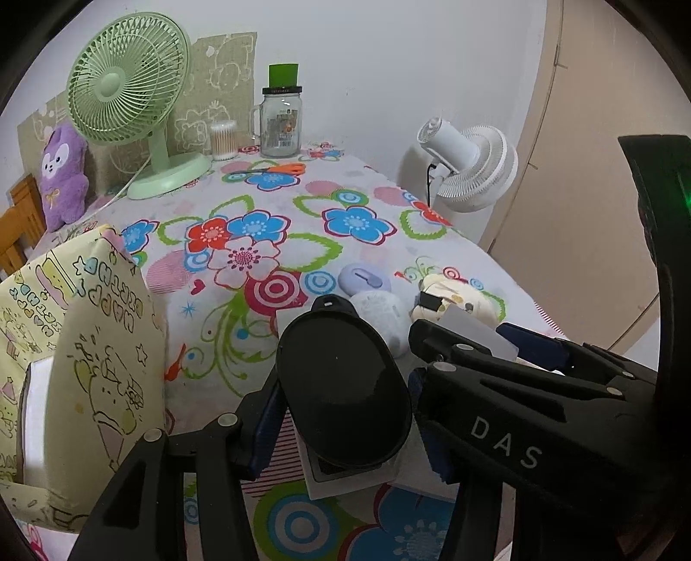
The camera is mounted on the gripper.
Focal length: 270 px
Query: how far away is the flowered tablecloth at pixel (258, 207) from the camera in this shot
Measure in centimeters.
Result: The depth is 30.0 cm.
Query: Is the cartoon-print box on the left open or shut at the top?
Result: The box is open at the top.
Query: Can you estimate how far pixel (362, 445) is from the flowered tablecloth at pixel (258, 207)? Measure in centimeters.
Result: Around 29.2 cm, point to point.
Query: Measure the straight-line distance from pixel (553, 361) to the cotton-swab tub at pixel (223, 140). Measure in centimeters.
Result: Estimated: 57.2 cm.
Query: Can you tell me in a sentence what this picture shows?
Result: It shows a table with a flower-patterned cover, holding a green fan, a jar, a printed box and various small items, with black gripper parts in the foreground.
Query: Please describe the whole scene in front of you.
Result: You are looking over a table with a colourful floral cover, with a pale green fan, a purple plush toy, a small tub and a handled jar toward the back. A pale yellow printed box stands on the left, and a white fan is at the right near a beige door-like panel. Black gripper parts fill much of the foreground, with an oval black piece in front of some small pale objects.
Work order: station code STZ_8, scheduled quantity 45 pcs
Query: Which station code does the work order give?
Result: The work order gives station code STZ_8.
